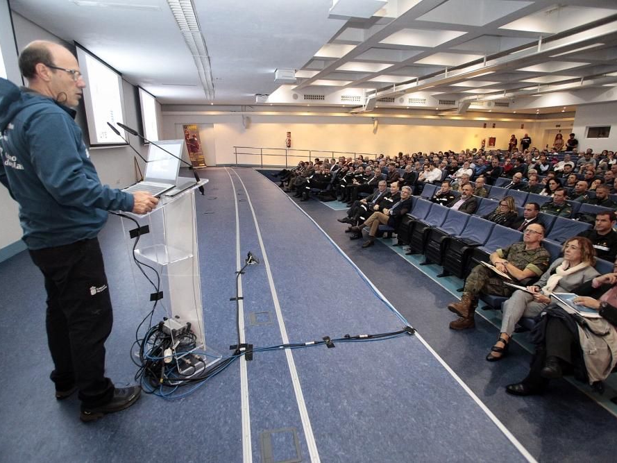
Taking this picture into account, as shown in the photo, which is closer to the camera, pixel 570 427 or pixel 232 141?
pixel 570 427

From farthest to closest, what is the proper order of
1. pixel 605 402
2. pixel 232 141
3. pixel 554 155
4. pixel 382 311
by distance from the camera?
1. pixel 232 141
2. pixel 554 155
3. pixel 382 311
4. pixel 605 402

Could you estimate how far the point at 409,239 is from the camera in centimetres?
471

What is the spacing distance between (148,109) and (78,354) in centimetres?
1234

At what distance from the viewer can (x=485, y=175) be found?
8800 mm

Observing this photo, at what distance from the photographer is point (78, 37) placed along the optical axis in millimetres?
5346

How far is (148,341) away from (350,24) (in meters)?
6.10

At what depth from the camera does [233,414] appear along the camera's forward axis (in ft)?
6.19

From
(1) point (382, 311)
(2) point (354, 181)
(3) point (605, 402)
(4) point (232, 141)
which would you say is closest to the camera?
(3) point (605, 402)

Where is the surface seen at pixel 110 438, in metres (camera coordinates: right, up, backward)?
(-1.02, -1.07, -1.70)

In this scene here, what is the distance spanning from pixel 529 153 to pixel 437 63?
7130mm

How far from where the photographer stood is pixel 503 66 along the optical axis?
24.8 ft

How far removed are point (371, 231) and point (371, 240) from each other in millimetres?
141

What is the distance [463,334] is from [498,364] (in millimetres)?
385

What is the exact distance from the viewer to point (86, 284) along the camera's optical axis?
1.57 metres

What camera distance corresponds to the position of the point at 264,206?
300 inches

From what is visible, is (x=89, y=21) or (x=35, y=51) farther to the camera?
(x=89, y=21)

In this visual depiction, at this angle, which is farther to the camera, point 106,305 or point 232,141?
point 232,141

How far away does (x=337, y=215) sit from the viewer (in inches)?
287

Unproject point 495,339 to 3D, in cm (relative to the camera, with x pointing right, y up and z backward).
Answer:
(159, -91, -276)

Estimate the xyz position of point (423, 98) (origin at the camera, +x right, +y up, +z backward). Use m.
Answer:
(5.75, 6.64, -16.22)

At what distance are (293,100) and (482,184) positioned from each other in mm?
11354

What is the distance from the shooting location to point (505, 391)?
216cm
